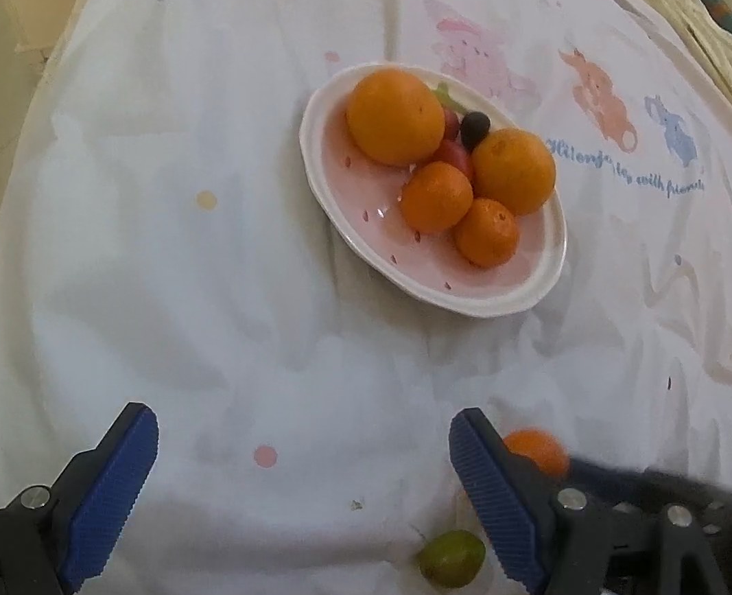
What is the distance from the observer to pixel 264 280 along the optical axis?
0.207 meters

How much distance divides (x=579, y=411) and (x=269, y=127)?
0.264 metres

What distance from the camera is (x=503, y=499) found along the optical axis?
8.0 cm

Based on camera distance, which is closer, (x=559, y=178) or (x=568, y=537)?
(x=568, y=537)

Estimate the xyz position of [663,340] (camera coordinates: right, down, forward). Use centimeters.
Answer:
(25.8, 3.5, 29.7)

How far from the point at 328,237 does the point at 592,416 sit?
20.6cm

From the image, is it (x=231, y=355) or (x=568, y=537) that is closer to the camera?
(x=568, y=537)

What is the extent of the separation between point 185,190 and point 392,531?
0.637 ft

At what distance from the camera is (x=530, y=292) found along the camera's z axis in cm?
25.0

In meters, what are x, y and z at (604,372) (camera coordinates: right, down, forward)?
(0.169, 0.052, 0.261)

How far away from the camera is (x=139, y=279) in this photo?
0.171 metres

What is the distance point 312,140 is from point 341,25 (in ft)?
0.485

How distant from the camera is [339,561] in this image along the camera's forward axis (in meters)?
0.165

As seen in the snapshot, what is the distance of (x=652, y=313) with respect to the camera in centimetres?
30.6

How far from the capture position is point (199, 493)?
152 millimetres

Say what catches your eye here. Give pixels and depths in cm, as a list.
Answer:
- white tablecloth (197,269): 18.7 cm
- pink oval plate (518,284): 25.7 cm
- dark grape (474,126): 27.5 cm
- green fruit (450,557): 16.8 cm

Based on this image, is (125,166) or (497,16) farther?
(497,16)

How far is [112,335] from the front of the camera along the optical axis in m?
0.162
